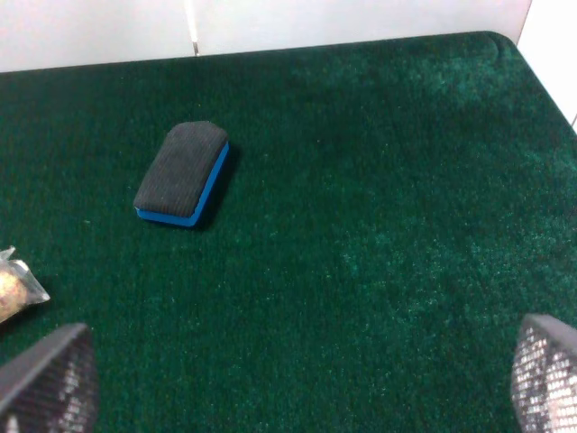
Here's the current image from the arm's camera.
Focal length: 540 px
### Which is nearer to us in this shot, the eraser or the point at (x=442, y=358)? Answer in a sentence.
Looking at the eraser and the point at (x=442, y=358), the camera sits closer to the point at (x=442, y=358).

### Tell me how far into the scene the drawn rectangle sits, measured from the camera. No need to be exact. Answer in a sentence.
I don't see any drawn rectangle in this image.

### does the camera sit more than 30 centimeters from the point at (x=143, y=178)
Yes.

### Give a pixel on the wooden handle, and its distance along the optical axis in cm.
I can't find the wooden handle in this picture.

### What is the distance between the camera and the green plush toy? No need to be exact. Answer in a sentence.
I can't find the green plush toy in this picture.

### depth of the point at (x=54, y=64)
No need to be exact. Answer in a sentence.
The point at (x=54, y=64) is at a depth of 65 centimeters.

